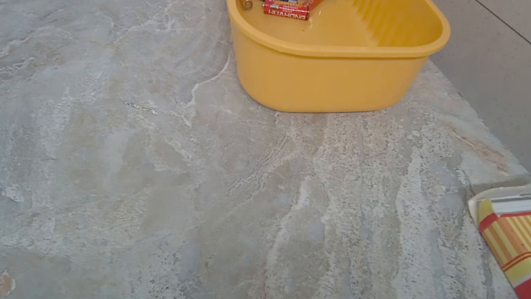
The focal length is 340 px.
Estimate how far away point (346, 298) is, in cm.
18.5
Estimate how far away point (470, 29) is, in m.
0.371
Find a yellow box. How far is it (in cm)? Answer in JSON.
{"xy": [342, 61], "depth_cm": 23.5}
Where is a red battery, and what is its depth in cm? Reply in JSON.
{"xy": [275, 8], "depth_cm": 37.0}
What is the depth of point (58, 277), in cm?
17.6
